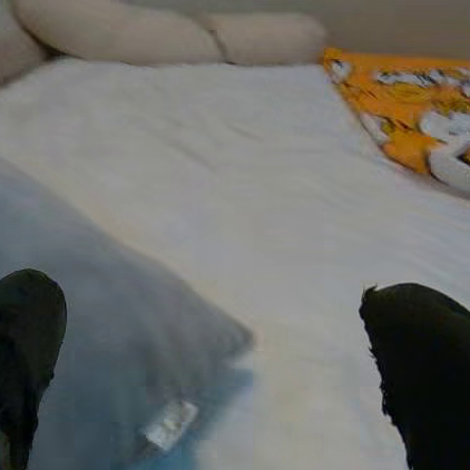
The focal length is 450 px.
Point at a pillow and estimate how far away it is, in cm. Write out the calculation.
Pixel: (246, 41)
Opposite edges: (217, 39), (324, 39)
Apparent size = 324 - 217 = 107 px
Real size ≈ 25.2 cm
Depth = focal length * real size / apparent size = 450 * 25.2 / 107 = 106.0 cm
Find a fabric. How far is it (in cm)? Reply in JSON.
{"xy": [457, 121], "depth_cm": 71.7}
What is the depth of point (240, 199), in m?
0.542
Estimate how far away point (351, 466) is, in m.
0.274
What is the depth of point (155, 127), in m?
0.728
